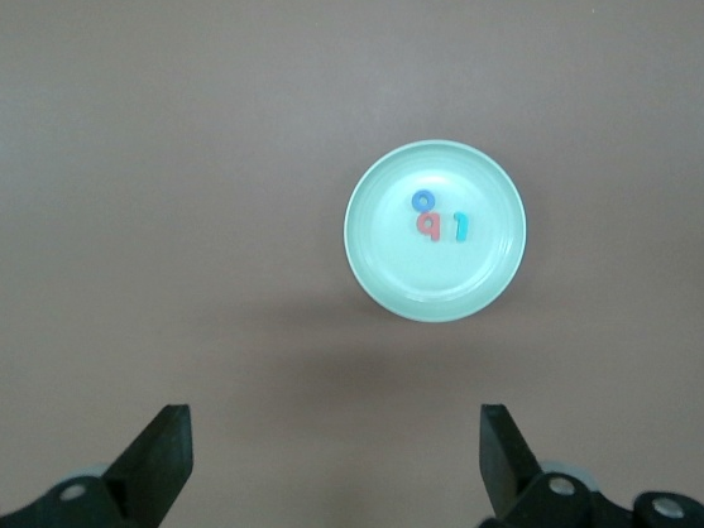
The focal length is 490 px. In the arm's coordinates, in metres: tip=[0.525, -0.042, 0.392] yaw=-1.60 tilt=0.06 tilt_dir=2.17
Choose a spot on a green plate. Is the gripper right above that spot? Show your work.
Green plate: pixel (389, 264)
Where the gripper would land: (376, 242)
Error right in the image ≈ 0.015 m
Error up in the image ≈ -0.026 m
Image right, in the arm's axes = (cos(yaw), sin(yaw)) = (cos(-1.60), sin(-1.60)) = (-0.029, -1.000)
Image up, in the arm's axes = (-sin(yaw), cos(yaw)) = (1.000, -0.029)
Move = error right × image right + error up × image up = 0.015 × (-0.029, -1.000) + (-0.026) × (1.000, -0.029) = (-0.026, -0.014) m
Target = tip + move = (0.525, -0.042) + (-0.026, -0.014) = (0.499, -0.056) m
Length of the move = √((-0.026)² + (-0.014)²) = 0.030 m
Lined up (within 0.02 m)? 0.030 ≥ 0.02, so no
